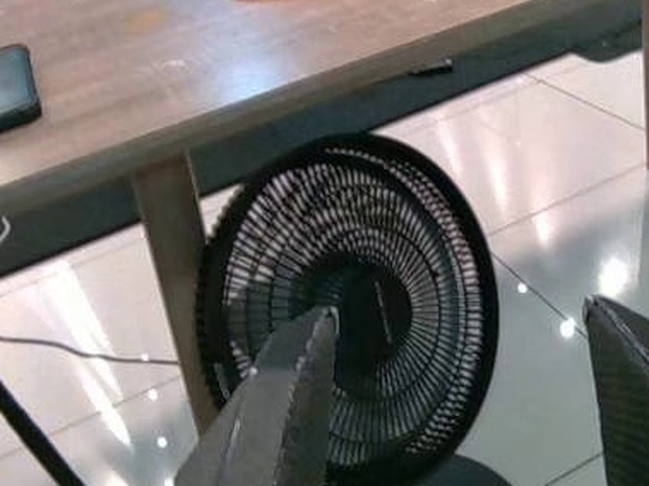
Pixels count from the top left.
How far is pixel (185, 255) from where the picture was taken?
A) 0.555 m B) 0.385 m
Answer: A
Tell me if pixel (65, 192) is beyond 0.98 m from the camera.
A) Yes B) No
Answer: B
How far does pixel (43, 84) lie from the point of view of this shot?
A) 0.531 m B) 1.070 m
Answer: A
What's the range from the camera to pixel (629, 433)?
A) 0.188 m B) 0.086 m
Answer: B
Checking: how far is pixel (185, 255) from pixel (43, 84)?
A) 0.689 m B) 0.332 m C) 0.160 m
Answer: C
